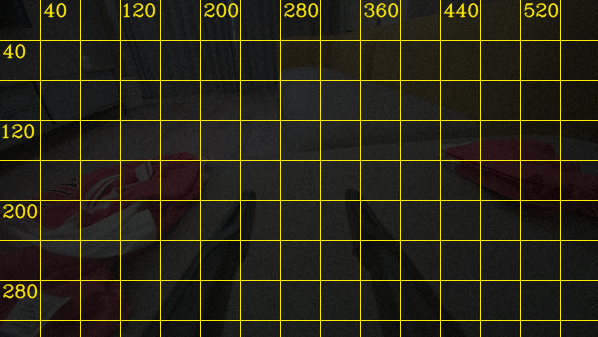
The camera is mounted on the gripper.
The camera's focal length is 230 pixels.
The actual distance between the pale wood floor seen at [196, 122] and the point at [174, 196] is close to 204 cm.
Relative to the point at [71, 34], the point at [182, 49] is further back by 99 cm.
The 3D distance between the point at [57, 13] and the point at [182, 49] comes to 136 cm.
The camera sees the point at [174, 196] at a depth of 25 cm.
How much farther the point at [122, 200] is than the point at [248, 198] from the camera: 13 cm.
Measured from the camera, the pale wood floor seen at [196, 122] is 205 cm away.
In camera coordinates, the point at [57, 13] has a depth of 196 cm.
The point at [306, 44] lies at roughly 249 cm from the camera.
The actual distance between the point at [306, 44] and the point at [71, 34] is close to 240 cm.
